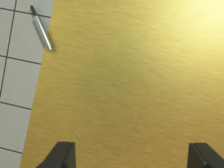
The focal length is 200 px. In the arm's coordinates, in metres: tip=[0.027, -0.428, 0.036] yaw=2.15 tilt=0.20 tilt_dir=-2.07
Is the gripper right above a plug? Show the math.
Plug: pixel (41, 29)
Where the gripper would land: (132, 119)
Gap right in the image ≈ -0.102 m
Gap up in the image ≈ 0.100 m
Image right, in the arm's axes = (cos(yaw), sin(yaw)) = (cos(2.15), sin(2.15)) = (-0.547, 0.837)
Image up, in the arm's axes = (-sin(yaw), cos(yaw)) = (-0.837, -0.547)
Move = gap right × image right + gap up × image up = -0.102 × (-0.547, 0.837) + 0.100 × (-0.837, -0.547) = (-0.028, -0.140) m
New position = tip + move = (0.027, -0.428) + (-0.028, -0.140) = (-0.001, -0.568) m
Length of the move = √((-0.028)² + (-0.140)²) = 0.143 m
Lined up (within 0.02 m)? 0.143 ≥ 0.02, so no
